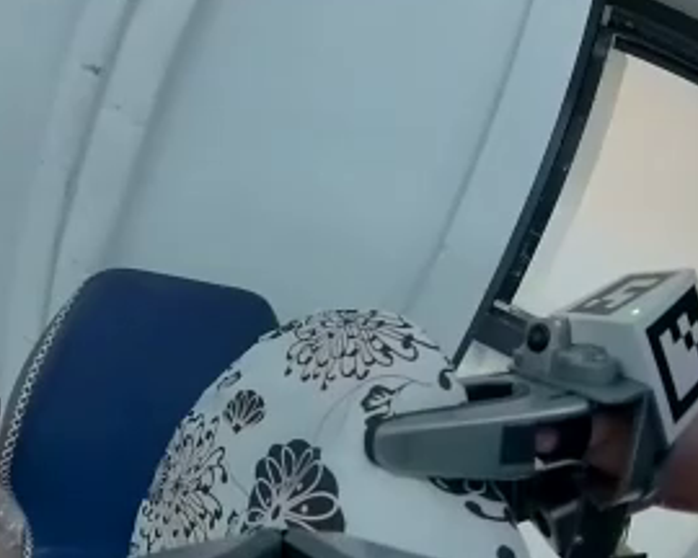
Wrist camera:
The distance from the camera to the point at (120, 298) comes out to 40.2 centimeters.
The distance between the lens and the chair @ (104, 412) is 37.4 centimeters.
In this image, the depth of the point at (158, 282) is roughly 44.4 centimeters.
Of the point at (417, 517) and the point at (55, 109), the camera is farther from the point at (55, 109).
